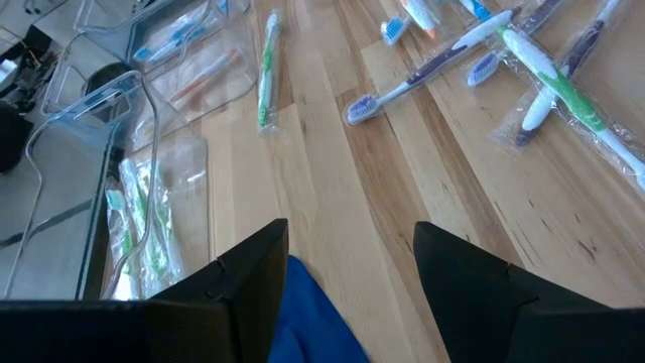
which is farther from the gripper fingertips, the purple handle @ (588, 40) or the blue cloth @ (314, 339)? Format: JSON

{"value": "purple handle"}

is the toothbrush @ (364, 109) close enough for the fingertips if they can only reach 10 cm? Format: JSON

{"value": false}

